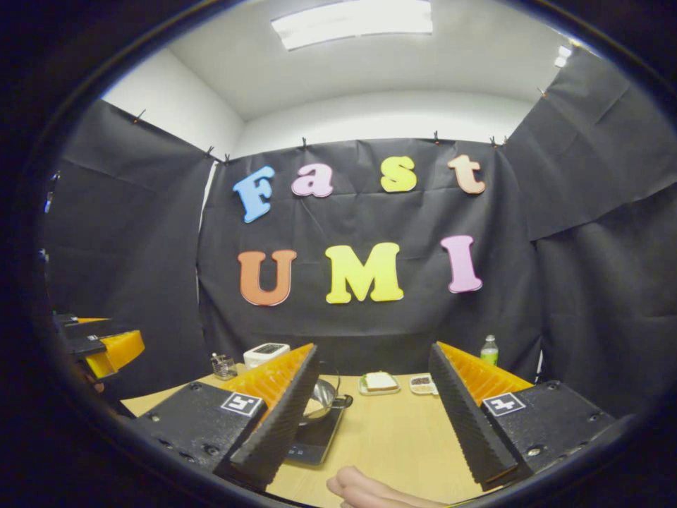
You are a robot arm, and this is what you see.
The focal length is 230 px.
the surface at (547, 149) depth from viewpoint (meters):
0.623
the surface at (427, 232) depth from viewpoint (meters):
1.075
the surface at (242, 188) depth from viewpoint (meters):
1.306
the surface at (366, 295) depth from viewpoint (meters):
1.059
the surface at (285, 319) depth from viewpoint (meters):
1.071
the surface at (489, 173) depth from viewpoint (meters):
1.059
